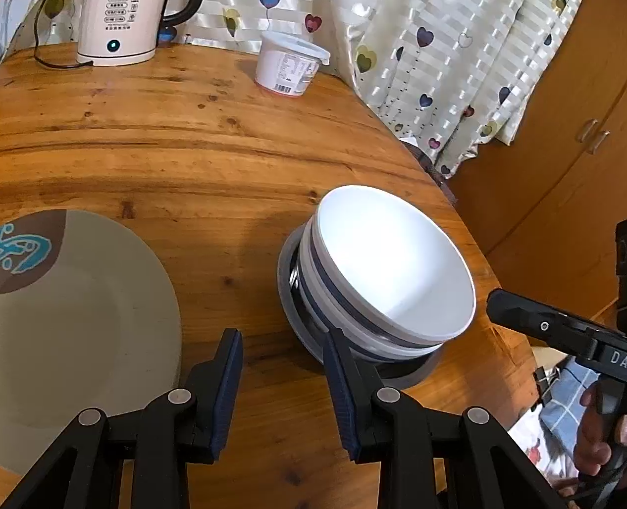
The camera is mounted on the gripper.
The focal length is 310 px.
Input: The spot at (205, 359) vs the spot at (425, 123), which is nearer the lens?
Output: The spot at (205, 359)
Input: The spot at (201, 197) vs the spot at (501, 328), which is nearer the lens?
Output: The spot at (201, 197)
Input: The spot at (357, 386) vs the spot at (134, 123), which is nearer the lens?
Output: The spot at (357, 386)
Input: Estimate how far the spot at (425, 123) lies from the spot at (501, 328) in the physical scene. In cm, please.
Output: 84.9 centimetres
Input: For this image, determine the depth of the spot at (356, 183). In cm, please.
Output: 35.2 centimetres
